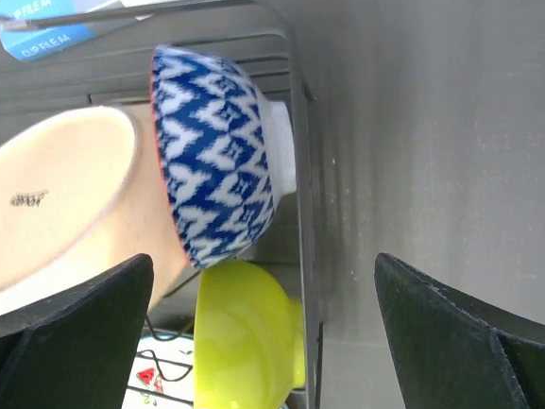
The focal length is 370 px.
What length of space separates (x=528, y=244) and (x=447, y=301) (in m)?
0.17

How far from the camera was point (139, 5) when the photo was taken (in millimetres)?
264

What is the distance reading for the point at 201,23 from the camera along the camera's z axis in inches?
10.23

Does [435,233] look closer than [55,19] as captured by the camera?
Yes

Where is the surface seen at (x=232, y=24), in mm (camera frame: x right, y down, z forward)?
(-27, -123, 253)

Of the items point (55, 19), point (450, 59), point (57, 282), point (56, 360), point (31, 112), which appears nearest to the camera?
point (56, 360)

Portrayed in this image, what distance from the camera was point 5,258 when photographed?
0.17m

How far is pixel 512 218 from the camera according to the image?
227mm

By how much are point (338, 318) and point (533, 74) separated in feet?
0.67

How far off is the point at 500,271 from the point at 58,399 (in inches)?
9.86

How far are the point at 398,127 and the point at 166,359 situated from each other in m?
0.29

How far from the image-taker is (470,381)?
0.258 ft

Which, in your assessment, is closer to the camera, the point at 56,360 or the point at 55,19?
the point at 56,360

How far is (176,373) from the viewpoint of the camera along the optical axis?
35.8 centimetres

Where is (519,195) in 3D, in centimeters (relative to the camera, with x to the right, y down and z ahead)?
(15.0, -0.6, 22.2)

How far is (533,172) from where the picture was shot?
21.6cm

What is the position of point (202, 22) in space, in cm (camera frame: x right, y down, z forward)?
(-4.9, -12.7, 25.9)

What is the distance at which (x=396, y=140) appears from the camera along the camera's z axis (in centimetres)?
23.7

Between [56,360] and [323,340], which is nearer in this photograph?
[56,360]

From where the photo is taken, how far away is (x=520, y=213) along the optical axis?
0.735 ft

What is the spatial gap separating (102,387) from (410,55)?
8.91 inches

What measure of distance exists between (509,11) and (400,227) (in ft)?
0.45

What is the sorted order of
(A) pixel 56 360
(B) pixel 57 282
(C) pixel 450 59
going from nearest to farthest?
(A) pixel 56 360
(B) pixel 57 282
(C) pixel 450 59
